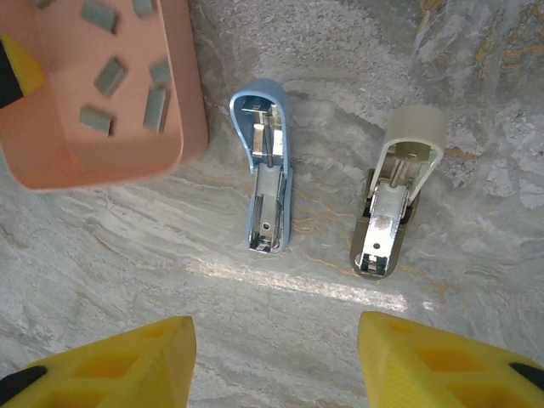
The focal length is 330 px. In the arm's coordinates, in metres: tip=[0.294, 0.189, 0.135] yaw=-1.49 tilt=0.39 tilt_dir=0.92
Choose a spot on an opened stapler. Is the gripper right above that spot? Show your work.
Opened stapler: at (268, 170)
Going straight down, the gripper lands at: (332, 227)
Gap right in the image ≈ -0.034 m
Gap up in the image ≈ 0.036 m
Image right, in the arm's axes = (cos(yaw), sin(yaw)) = (cos(-1.49), sin(-1.49)) = (0.081, -0.997)
Image up, in the arm's axes = (-sin(yaw), cos(yaw)) = (0.997, 0.081)
Move = gap right * image right + gap up * image up = -0.034 * (0.081, -0.997) + 0.036 * (0.997, 0.081) = (0.033, 0.037) m
Goal = tip + move = (0.294, 0.189) + (0.033, 0.037) = (0.327, 0.226) m
Distance to move = sqrt(0.033^2 + 0.037^2) = 0.050 m
Lined up (within 0.02 m)? 0.050 >= 0.02, so no
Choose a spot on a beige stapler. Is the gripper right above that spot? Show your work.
Beige stapler: at (395, 200)
Going straight down, the gripper lands at: (332, 227)
Gap right in the image ≈ 0.036 m
Gap up in the image ≈ 0.022 m
Image right, in the arm's axes = (cos(yaw), sin(yaw)) = (cos(-1.49), sin(-1.49)) = (0.081, -0.997)
Image up, in the arm's axes = (-sin(yaw), cos(yaw)) = (0.997, 0.081)
Move = gap right * image right + gap up * image up = 0.036 * (0.081, -0.997) + 0.022 * (0.997, 0.081) = (0.025, -0.034) m
Goal = tip + move = (0.294, 0.189) + (0.025, -0.034) = (0.319, 0.155) m
Distance to move = sqrt(0.025^2 + (-0.034)^2) = 0.042 m
Lined up (within 0.02 m)? 0.042 >= 0.02, so no
